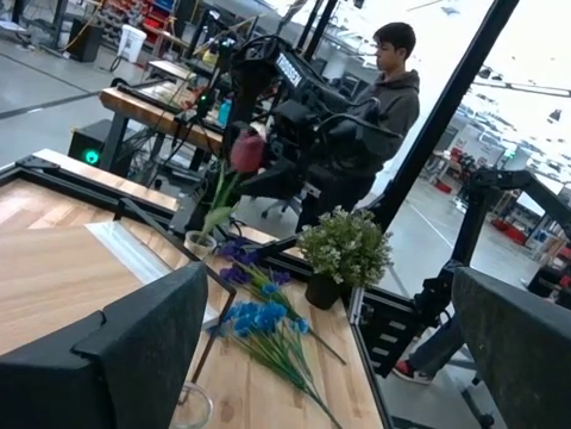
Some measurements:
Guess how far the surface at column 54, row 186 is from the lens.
31.2 in
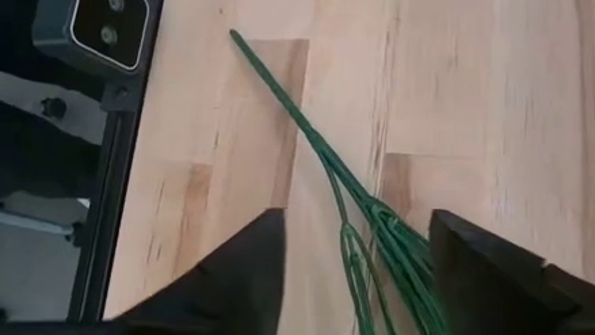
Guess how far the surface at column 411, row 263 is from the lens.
7.3 in
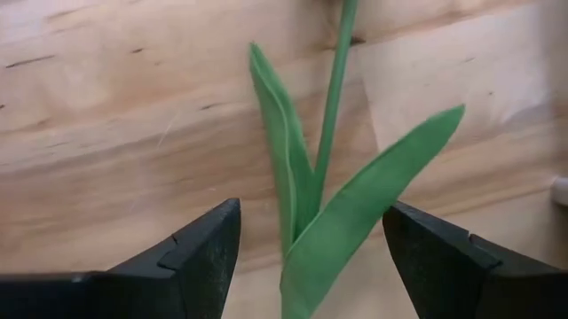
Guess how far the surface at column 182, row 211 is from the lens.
4.5 in
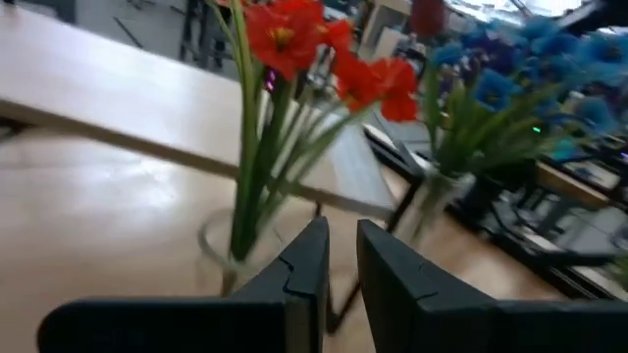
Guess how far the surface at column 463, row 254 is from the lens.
20.4 in
